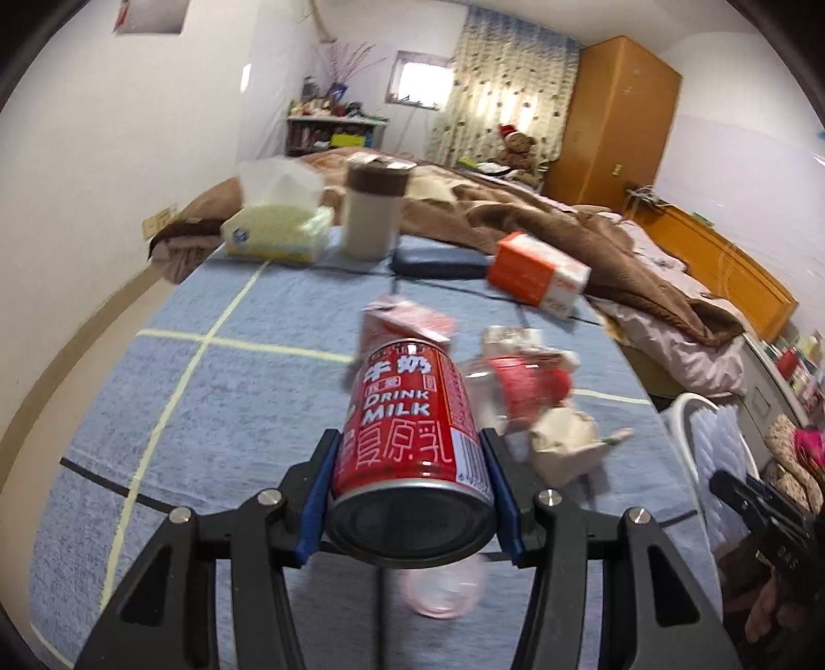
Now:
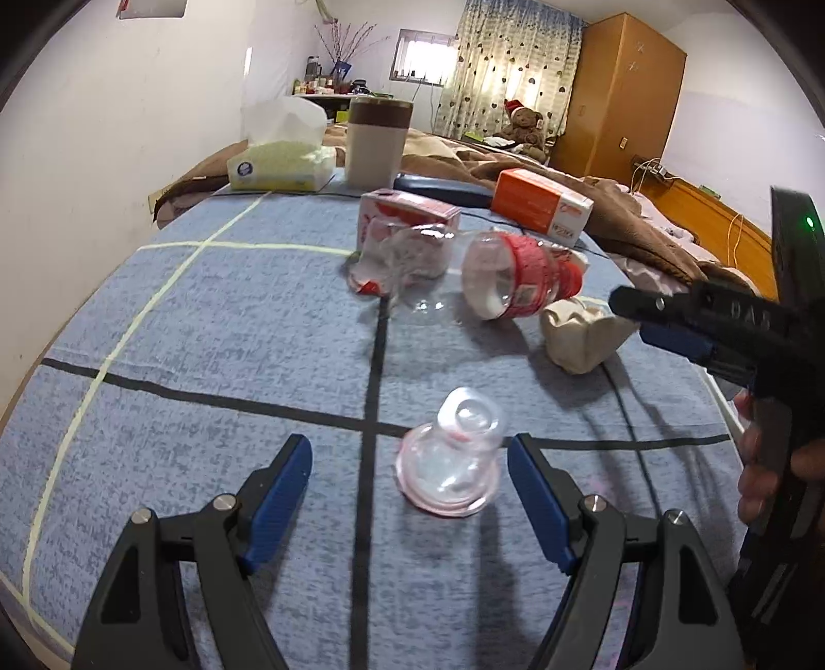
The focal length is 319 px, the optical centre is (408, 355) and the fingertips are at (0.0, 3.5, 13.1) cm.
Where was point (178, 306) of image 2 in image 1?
[193, 424]
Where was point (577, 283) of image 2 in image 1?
[567, 388]
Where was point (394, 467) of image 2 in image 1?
[400, 586]
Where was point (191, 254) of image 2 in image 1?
[195, 354]
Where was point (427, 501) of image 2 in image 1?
[426, 609]
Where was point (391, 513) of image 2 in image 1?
[399, 618]
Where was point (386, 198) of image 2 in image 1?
[387, 315]
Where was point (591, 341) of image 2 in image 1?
[569, 464]
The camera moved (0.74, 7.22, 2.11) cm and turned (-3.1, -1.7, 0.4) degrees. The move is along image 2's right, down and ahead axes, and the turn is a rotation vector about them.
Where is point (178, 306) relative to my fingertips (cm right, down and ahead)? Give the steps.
In image 1: (193, 424)
Lens distortion: too large to triangulate
Depth ≈ 17.1 cm
Right of the camera ≈ -15.5 cm
Down from the camera ≈ -3.3 cm
Offset = (right, down, depth) - fingertips = (-15.5, -3.3, 17.1) - (0.0, 3.5, 13.1) = (-15.5, -6.8, 4.0) cm
Between the fingers? no
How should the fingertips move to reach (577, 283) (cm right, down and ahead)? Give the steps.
In image 1: (567, 388)
Lens distortion: too large to triangulate
Depth ≈ 21.9 cm
Right of the camera ≈ 13.2 cm
Down from the camera ≈ -5.6 cm
Offset = (right, down, depth) - fingertips = (13.2, -5.6, 21.9) - (0.0, 3.5, 13.1) = (13.2, -9.1, 8.8) cm
Between the fingers? no
